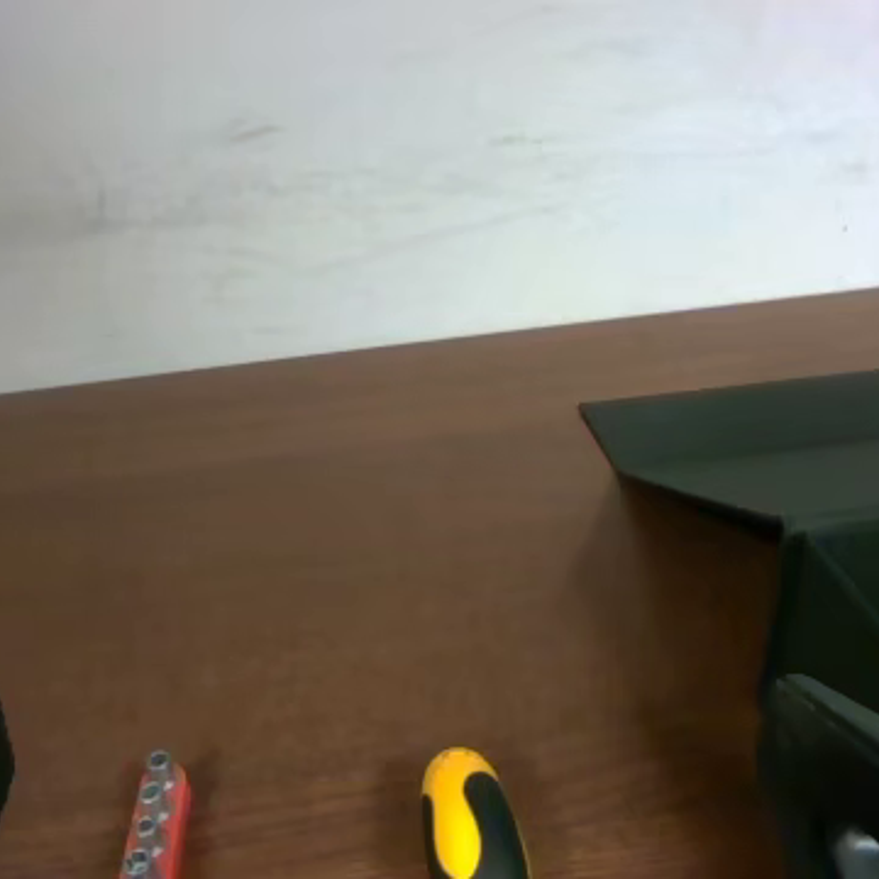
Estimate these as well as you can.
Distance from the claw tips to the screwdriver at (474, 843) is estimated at 16.4 cm.
